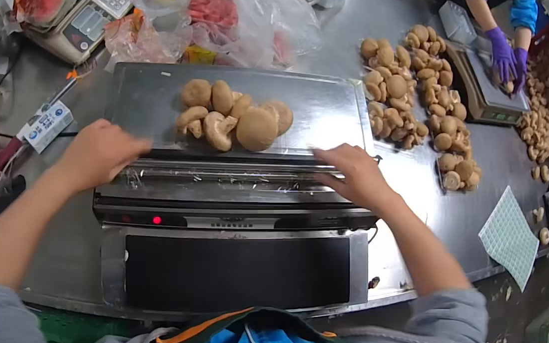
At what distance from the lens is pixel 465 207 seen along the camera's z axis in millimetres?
793

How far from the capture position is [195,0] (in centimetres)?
75.0

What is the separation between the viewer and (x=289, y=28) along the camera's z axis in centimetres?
70.8

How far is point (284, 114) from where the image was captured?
0.479 m

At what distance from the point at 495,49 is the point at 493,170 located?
44.1cm

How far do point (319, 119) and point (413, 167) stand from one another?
39.1 centimetres

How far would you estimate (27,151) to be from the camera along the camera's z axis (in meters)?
0.566

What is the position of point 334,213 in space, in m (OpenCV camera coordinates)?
(0.104, 0.073, 0.526)

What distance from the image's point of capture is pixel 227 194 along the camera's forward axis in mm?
467

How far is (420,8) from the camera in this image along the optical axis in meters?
1.083

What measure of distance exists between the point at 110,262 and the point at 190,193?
185mm

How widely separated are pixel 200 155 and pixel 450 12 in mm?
1216

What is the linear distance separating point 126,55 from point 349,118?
1.698 ft

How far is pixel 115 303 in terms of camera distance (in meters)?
0.442

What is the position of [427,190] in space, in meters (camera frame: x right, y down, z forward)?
(0.419, 0.054, 0.767)

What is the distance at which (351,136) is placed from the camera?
55.1 cm

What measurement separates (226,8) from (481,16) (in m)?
0.892

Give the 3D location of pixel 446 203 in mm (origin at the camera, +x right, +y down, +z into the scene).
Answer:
(488, 94, 772)
